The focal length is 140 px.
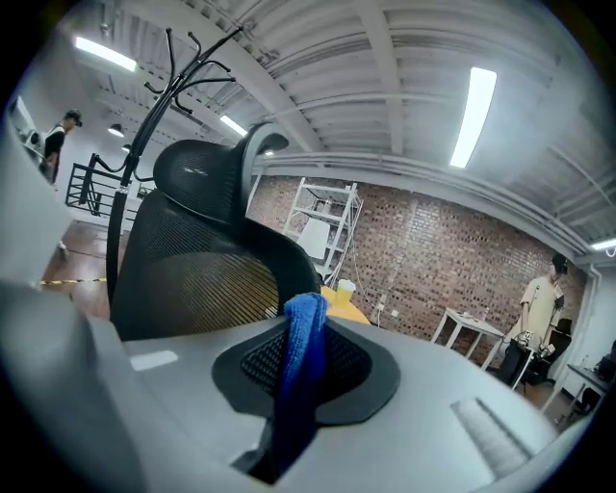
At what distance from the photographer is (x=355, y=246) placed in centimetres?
249.3

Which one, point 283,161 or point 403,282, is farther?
point 283,161

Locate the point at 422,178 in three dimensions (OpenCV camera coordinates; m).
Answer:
(1.844, -1.090, 1.950)

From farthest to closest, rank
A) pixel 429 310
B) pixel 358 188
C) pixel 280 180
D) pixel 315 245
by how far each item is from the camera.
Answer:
1. pixel 280 180
2. pixel 358 188
3. pixel 429 310
4. pixel 315 245

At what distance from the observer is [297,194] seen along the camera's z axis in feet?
8.175

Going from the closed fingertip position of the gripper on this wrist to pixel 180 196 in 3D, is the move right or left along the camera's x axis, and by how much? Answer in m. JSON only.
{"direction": "left", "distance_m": 0.248}

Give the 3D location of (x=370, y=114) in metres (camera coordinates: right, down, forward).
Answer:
(0.839, -1.851, 1.571)

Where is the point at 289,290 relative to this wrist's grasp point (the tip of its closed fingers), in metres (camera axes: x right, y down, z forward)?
(-0.014, -0.009, 0.026)

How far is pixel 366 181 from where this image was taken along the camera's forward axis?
2494 mm

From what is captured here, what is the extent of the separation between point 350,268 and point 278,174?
306.7 centimetres

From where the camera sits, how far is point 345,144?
248.3cm

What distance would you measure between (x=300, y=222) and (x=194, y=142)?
9.140ft

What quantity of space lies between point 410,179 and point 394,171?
0.317 m

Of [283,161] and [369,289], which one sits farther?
[283,161]

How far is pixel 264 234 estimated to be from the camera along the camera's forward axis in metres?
0.153

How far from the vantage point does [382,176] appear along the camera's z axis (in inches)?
92.06

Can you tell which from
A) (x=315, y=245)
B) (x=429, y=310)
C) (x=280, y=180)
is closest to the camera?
(x=315, y=245)

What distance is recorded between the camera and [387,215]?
228.3 cm

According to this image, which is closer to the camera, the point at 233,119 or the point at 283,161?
the point at 233,119

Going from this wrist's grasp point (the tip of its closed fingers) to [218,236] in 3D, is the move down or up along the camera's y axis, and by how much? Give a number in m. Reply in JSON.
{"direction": "up", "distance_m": 0.063}

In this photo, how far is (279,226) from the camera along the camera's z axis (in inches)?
135.15

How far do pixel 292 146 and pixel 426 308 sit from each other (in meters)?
4.072

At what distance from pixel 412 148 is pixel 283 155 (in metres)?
2.665

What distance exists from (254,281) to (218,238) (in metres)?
0.084

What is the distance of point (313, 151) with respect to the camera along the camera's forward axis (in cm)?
260.7

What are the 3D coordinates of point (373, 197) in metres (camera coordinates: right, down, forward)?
(1.130, -0.832, 2.429)

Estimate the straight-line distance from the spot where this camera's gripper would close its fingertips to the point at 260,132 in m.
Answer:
0.170
